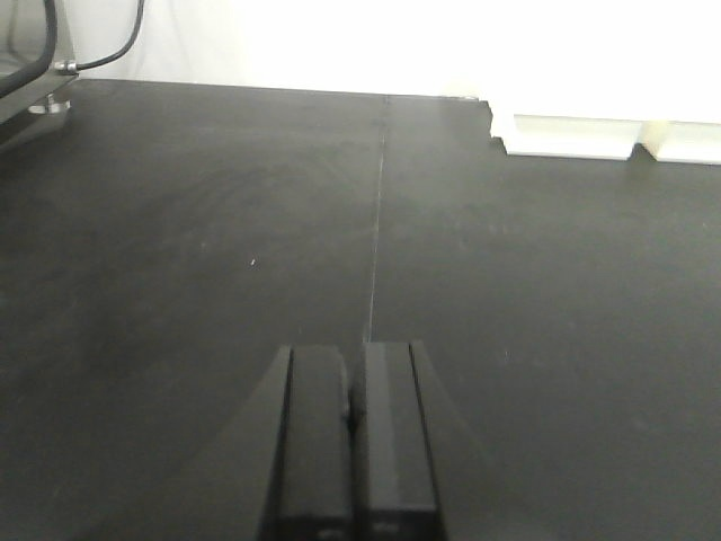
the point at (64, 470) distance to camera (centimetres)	27.0
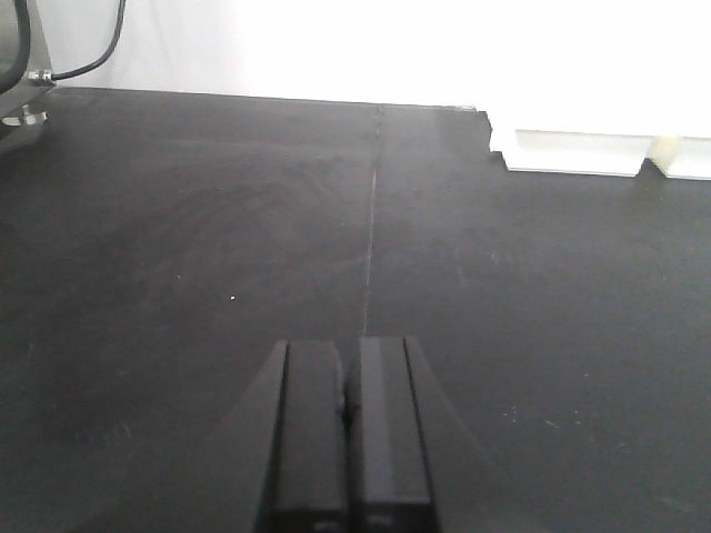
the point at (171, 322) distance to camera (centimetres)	36.1
